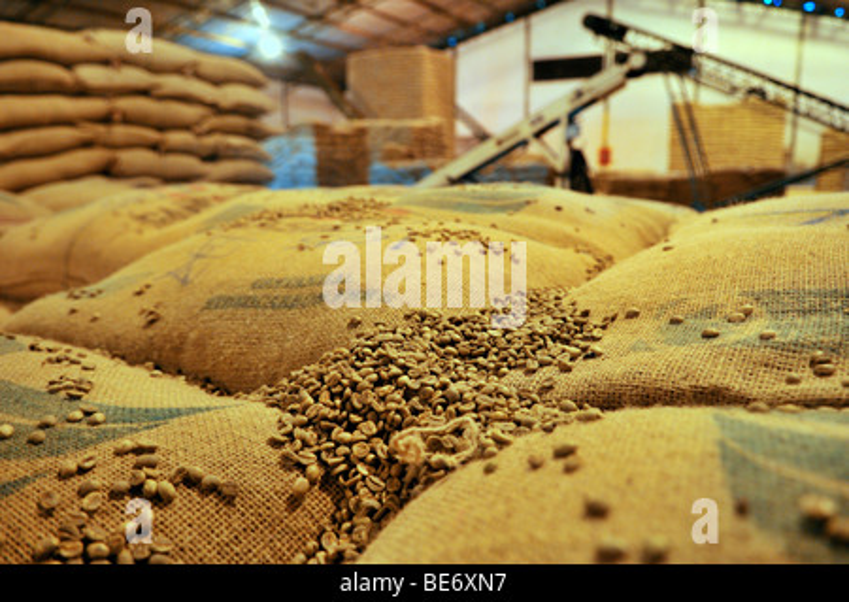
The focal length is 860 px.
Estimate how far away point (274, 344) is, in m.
1.268
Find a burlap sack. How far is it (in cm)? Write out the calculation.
Location: (557, 214)
Opposite edges: (402, 199), (693, 214)
Apparent size = √((693 - 402)² + (214 - 199)²) = 291 px
Actual size ≈ 60.0 cm
Depth = focal length × actual size / apparent size = 860 × 60.0 / 291 = 177.3 cm
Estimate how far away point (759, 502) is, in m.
0.825
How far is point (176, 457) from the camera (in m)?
1.026
